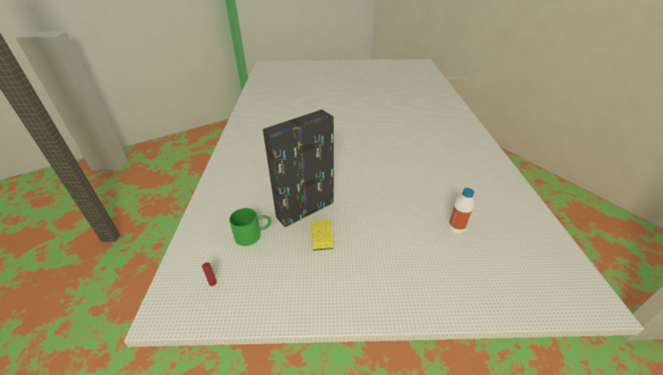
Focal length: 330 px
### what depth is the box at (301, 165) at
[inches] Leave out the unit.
35.7

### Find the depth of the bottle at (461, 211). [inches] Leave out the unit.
36.5

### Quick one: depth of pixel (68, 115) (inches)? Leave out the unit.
88.8

